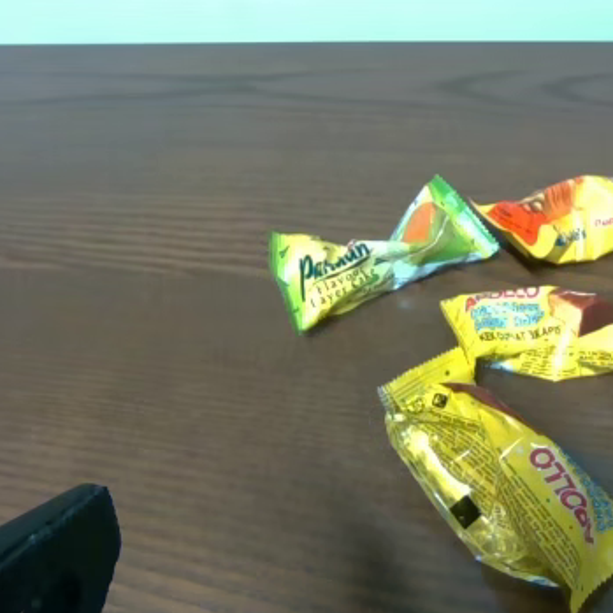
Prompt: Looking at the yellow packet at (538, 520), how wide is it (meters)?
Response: About 0.050 m.

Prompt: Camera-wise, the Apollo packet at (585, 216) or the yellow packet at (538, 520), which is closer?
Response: The yellow packet.

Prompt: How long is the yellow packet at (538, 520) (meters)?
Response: About 0.104 m.

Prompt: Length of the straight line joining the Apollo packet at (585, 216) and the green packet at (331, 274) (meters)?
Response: About 0.143 m.

